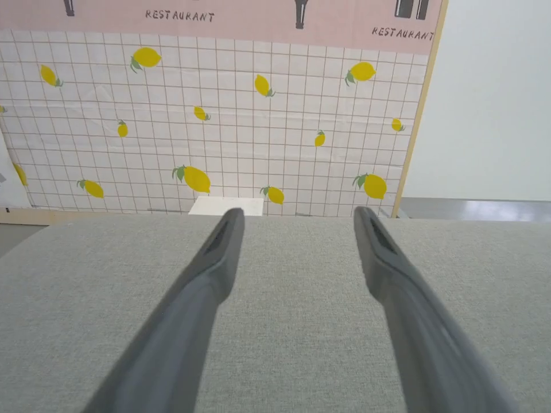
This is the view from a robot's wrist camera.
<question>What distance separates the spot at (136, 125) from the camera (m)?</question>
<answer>0.847 metres.</answer>
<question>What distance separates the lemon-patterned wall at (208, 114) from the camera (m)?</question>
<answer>0.827 metres.</answer>
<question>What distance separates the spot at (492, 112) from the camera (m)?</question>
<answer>0.984 metres.</answer>
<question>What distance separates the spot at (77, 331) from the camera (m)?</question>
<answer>0.247 metres.</answer>
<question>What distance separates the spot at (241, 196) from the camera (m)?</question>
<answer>0.962 metres.</answer>
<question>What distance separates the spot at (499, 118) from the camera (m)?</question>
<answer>0.995 metres.</answer>
